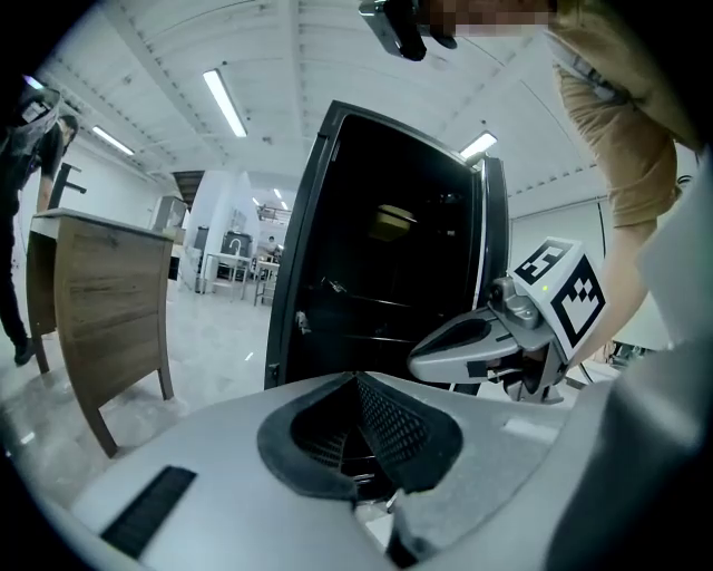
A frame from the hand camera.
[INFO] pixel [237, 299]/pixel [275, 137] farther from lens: pixel [237, 299]
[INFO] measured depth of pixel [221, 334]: 1.35 m
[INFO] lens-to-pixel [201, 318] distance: 1.52 m
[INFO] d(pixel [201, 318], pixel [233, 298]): 1.40 m
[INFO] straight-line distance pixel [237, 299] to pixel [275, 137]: 3.02 m
